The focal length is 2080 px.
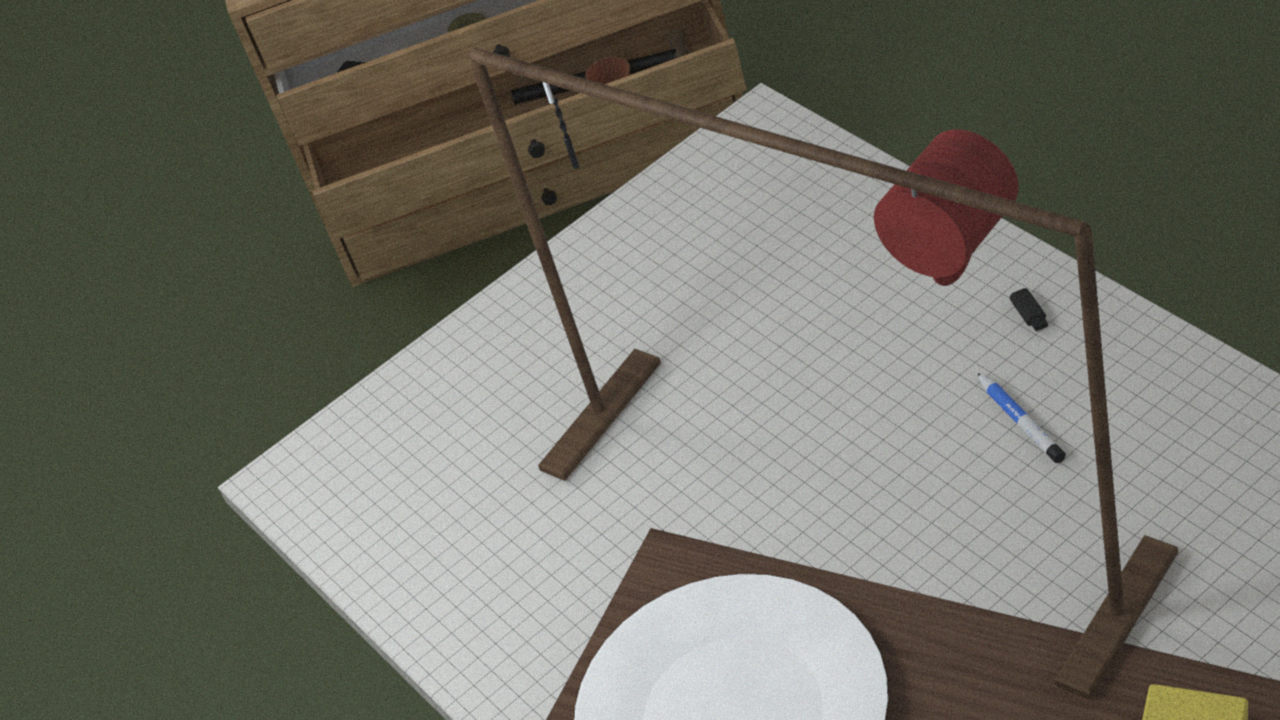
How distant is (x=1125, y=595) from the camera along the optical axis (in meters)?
1.69

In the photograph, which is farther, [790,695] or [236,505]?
[236,505]

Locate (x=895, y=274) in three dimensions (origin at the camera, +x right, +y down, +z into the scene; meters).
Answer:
(0.247, -0.083, 2.007)

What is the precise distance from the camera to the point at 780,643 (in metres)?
1.74

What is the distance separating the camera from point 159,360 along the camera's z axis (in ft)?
11.66

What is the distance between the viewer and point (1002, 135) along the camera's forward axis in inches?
136.78

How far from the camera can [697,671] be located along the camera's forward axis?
173.6 centimetres

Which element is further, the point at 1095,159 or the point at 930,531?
the point at 1095,159

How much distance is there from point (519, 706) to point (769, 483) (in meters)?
0.30

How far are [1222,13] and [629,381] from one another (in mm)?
1983

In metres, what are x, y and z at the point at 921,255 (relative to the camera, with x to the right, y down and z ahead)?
(0.201, -0.075, 1.485)

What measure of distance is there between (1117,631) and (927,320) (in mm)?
404

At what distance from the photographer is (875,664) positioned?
5.528 ft

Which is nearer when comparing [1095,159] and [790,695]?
[790,695]

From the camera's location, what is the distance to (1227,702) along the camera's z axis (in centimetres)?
156.8

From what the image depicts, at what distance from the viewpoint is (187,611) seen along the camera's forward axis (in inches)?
124.12

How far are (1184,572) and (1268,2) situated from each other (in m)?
2.11

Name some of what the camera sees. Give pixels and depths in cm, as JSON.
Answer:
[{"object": "plug", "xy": [1029, 309], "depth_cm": 192.2}, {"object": "marker", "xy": [1022, 419], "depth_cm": 183.5}]
